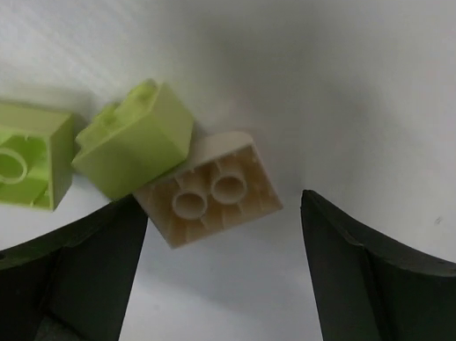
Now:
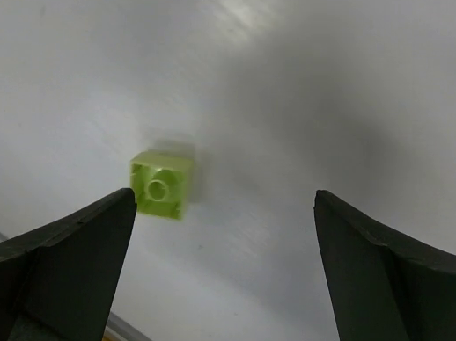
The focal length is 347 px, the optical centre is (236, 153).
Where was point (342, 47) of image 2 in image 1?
out of view
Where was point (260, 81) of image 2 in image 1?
out of view
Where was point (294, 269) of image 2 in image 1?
[229, 255]
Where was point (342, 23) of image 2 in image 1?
out of view
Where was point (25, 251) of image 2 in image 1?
on the gripper
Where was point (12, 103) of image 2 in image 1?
out of view
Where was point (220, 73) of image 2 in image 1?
out of view
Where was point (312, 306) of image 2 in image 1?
[252, 293]
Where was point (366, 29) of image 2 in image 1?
out of view
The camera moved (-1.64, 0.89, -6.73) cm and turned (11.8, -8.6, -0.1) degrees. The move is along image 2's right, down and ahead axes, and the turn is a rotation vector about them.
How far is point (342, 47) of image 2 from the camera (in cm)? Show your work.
Same point in image 1: out of view, so can't triangulate
Depth ≈ 18.2 cm
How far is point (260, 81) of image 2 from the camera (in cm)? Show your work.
Same point in image 1: out of view, so can't triangulate
Depth ≈ 19.0 cm
